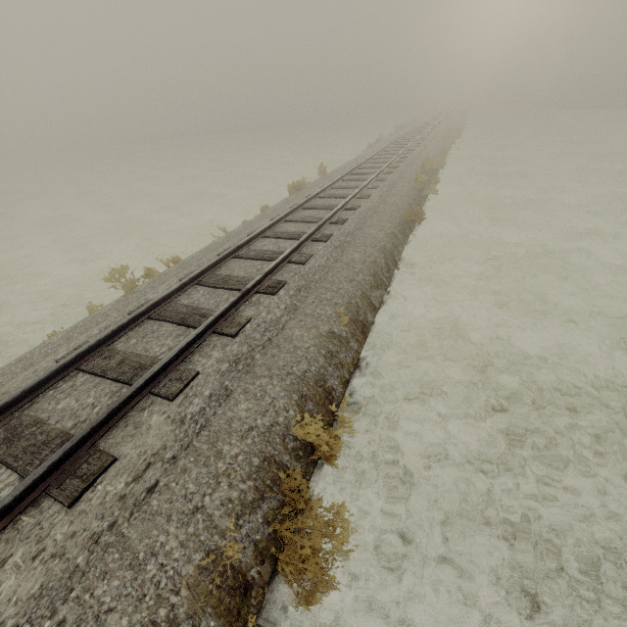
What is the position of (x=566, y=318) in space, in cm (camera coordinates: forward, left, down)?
(680, -549, 12)

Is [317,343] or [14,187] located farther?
[14,187]

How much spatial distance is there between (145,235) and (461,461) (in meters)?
15.2

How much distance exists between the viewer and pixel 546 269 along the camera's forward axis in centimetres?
866

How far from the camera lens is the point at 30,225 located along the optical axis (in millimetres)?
17016

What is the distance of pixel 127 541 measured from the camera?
117 inches

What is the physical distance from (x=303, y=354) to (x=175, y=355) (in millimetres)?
1904

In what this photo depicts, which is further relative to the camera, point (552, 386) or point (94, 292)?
point (94, 292)

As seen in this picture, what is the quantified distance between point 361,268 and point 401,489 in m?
4.61

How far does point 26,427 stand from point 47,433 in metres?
0.37

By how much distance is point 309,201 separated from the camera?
11602mm

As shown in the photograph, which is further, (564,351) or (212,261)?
(212,261)

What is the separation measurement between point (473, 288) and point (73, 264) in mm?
13892

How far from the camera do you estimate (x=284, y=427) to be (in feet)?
13.1

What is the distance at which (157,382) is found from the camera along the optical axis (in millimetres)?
4379

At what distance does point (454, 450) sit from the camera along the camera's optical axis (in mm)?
4453

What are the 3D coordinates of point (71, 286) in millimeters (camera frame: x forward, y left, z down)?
(10242, 7922, -880)

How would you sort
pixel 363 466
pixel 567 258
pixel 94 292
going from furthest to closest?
pixel 94 292
pixel 567 258
pixel 363 466

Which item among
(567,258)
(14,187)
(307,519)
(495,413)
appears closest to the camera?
(307,519)

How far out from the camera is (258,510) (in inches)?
130

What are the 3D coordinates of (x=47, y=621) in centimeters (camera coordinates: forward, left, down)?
(252, 214, 248)

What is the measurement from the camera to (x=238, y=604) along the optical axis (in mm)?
2824
